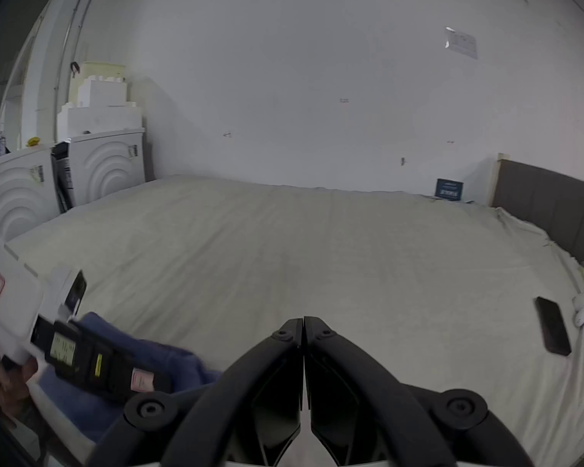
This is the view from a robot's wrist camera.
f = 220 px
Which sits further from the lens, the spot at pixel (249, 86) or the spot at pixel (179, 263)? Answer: The spot at pixel (249, 86) is further.
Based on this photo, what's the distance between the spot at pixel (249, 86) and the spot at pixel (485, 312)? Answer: Close to 133.1 centimeters.
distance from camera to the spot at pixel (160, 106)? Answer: Roughly 112.8 centimeters from the viewpoint.
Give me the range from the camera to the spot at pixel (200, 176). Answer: Its depth is about 123.9 centimeters.
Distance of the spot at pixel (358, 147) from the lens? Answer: The depth is 103.4 centimeters.
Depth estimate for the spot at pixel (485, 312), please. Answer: 26.7 centimeters from the camera.
